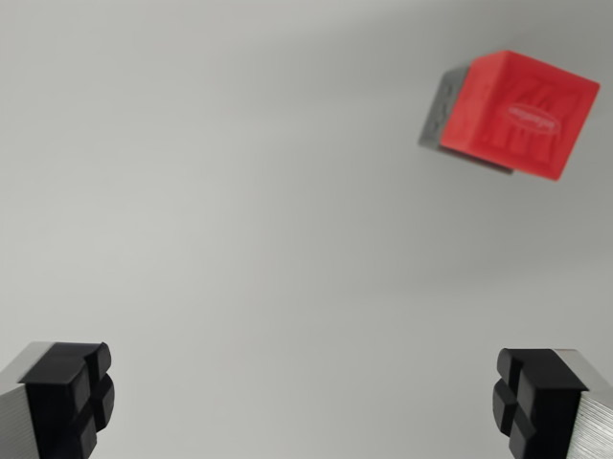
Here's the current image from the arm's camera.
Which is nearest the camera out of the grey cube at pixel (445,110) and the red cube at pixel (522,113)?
red cube
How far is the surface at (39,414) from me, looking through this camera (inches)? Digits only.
3.7
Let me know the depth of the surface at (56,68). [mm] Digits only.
354
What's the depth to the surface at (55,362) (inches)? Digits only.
4.0
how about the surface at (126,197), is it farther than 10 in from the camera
yep
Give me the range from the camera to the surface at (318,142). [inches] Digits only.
14.4
